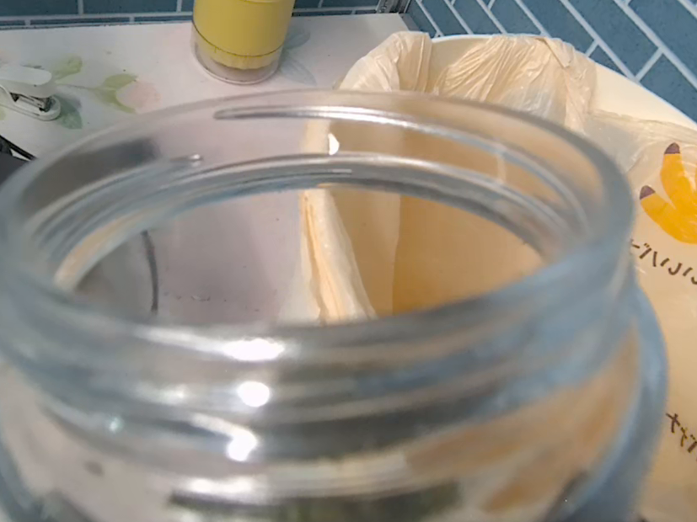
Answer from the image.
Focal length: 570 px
> Estimate the true distance between pixel (663,206) and pixel (47,84). Use cm.
It comes to 52.3 cm.
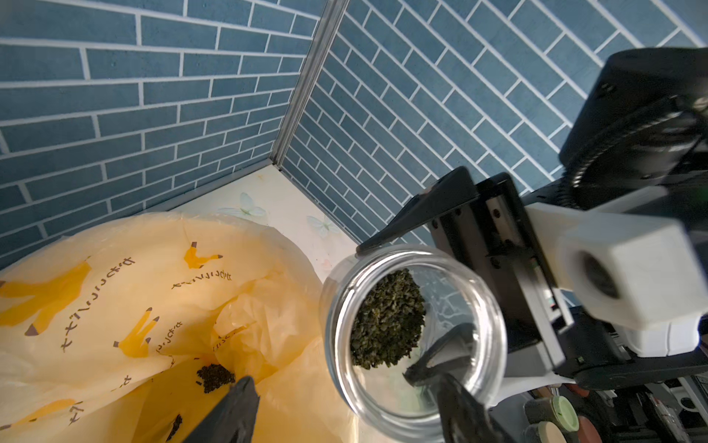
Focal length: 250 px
> Estimate the true distance between the bag seen at (115,268) and the tea leaves seen at (386,318). Use cm.
It comes to 24.0 cm.
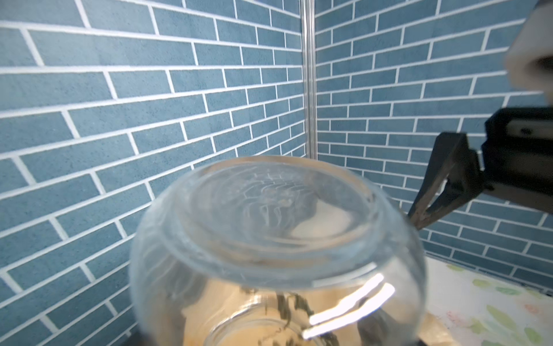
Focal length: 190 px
> Estimate the true distance between pixel (113,41) and pixel (98,14). Use cm.
It comes to 3.0 cm.
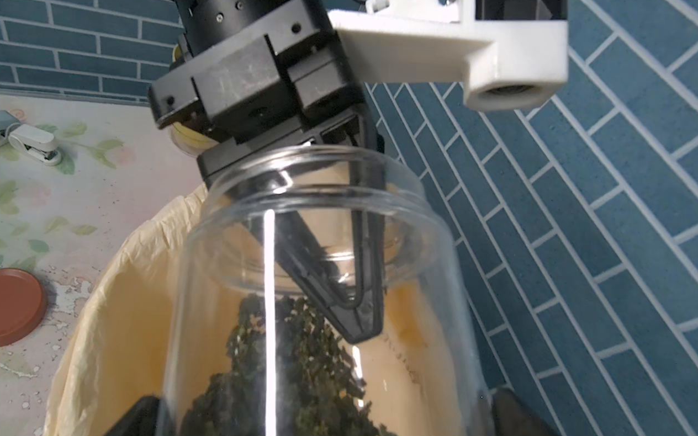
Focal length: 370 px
> Estimate the true distance between the dark olive-green crumbly tea leaves seen at (297,403) and pixel (303,21). Use cm.
It comes to 9.3 cm.
